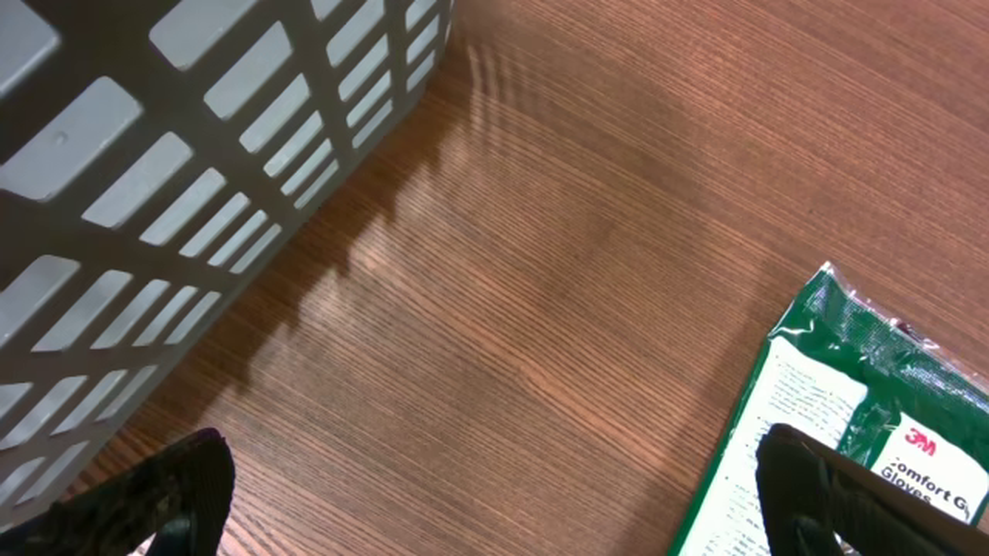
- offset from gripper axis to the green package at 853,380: 18.4 cm to the right, 8.8 cm down.
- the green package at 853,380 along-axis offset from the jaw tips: 13.7 cm.
